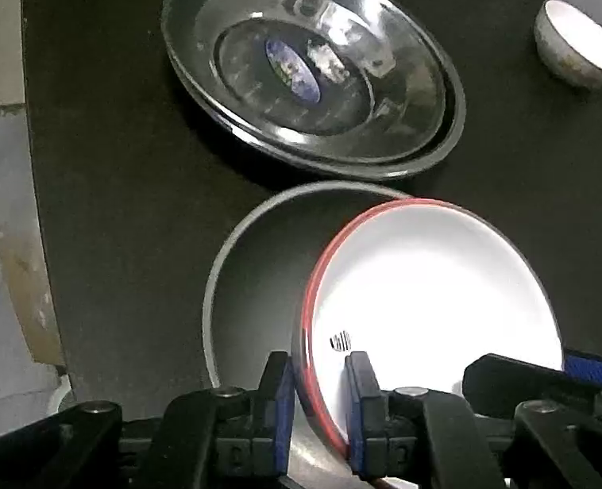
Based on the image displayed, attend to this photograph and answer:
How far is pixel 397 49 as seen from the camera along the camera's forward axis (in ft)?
1.101

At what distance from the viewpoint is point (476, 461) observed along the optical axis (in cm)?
7.9

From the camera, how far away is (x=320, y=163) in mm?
257

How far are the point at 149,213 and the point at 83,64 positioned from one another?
0.314ft

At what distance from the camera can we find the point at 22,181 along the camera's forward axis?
3.494 feet

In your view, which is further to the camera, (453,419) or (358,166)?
(358,166)

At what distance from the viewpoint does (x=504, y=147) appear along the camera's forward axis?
1.190 ft

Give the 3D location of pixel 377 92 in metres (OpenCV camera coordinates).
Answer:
(0.043, -0.086, 0.328)

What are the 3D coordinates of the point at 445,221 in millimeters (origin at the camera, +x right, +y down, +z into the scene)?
(44, -7, 178)

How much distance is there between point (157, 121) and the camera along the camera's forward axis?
0.915ft

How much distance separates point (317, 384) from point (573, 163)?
31.6 centimetres

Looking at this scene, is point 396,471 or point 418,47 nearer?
point 396,471

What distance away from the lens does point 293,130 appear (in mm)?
289

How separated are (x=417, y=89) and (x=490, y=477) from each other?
10.96 inches

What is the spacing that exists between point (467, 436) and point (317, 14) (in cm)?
30.1

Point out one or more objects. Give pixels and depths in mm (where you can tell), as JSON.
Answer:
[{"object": "grey plate", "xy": [258, 281]}, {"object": "small white bowl", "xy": [580, 55], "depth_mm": 400}, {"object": "black table", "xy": [592, 194], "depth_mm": 372}]

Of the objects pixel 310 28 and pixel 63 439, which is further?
pixel 310 28

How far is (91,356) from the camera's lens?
21.1cm
